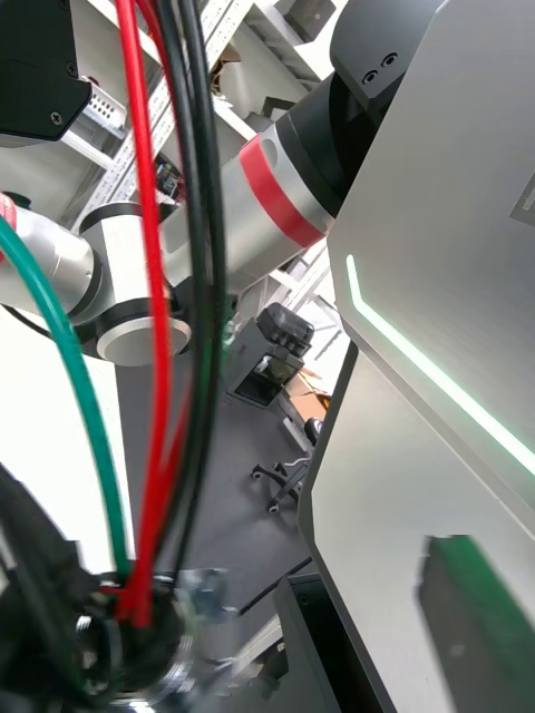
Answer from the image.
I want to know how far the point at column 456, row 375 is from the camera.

Approximately 123 millimetres.

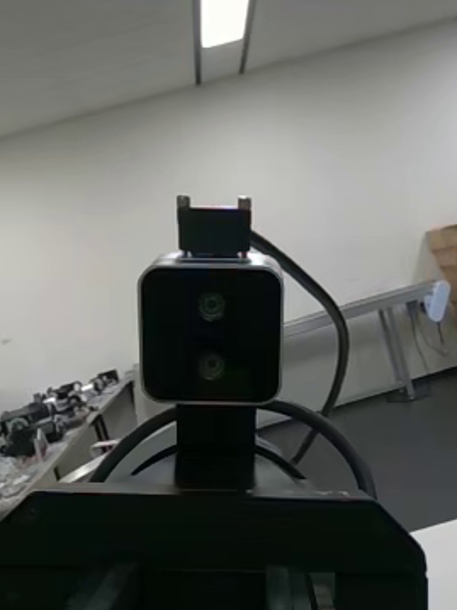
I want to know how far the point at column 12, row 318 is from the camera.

Approximately 5150 millimetres.

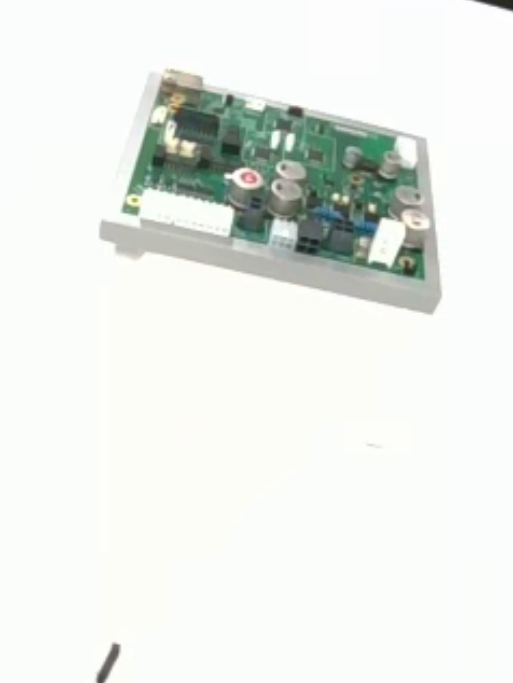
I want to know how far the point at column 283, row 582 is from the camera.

Approximately 511 millimetres.

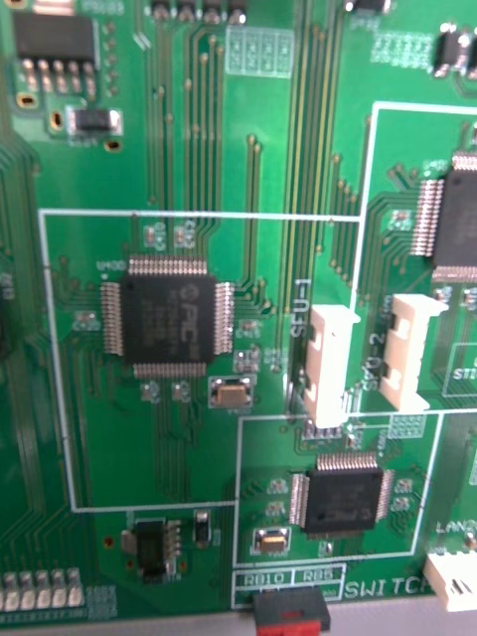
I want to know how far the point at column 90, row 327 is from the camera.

Approximately 42 millimetres.

